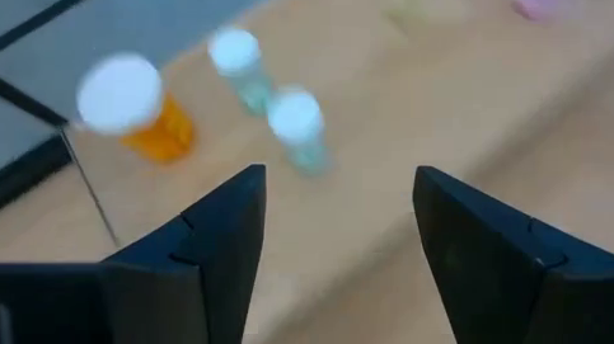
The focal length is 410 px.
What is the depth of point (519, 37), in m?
0.277
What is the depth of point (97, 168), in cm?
27.6
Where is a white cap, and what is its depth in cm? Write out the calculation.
Location: (118, 98)
Endpoints: (78, 112), (160, 77)
Apparent size = sqrt((160 - 78)**2 + (112 - 77)**2) = 89 px
Actual size ~ 4.7 cm
Depth = focal length * actual size / apparent size = 410 * 4.7 / 89 = 21.7 cm
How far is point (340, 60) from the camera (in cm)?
28.8
